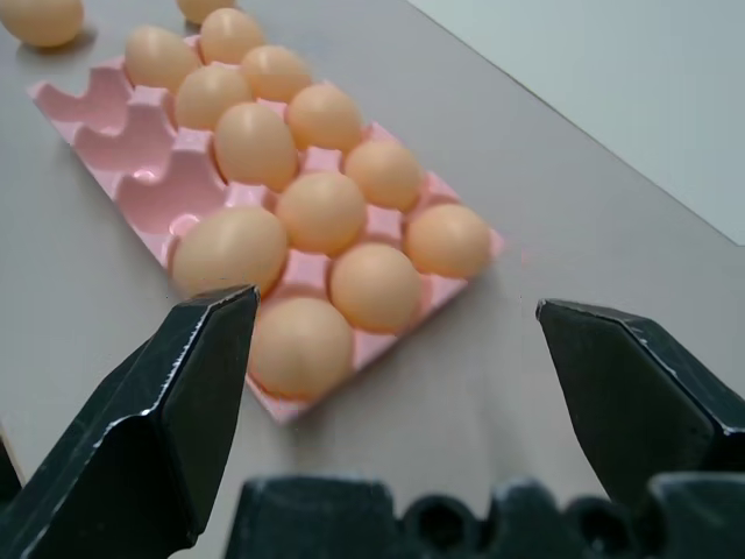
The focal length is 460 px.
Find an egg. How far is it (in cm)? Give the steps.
Pixel: (304, 340)
Opposite edges: (296, 398), (307, 299)
Size in pixels = √((307 - 296)² + (398 - 299)²) = 100 px
True size ≈ 3.7 cm
Depth = focal length × true size / size in pixels = 460 × 3.7 / 100 = 17.0 cm
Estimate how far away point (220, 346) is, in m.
0.075
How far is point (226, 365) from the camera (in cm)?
7.8
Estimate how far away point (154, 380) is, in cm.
6.0
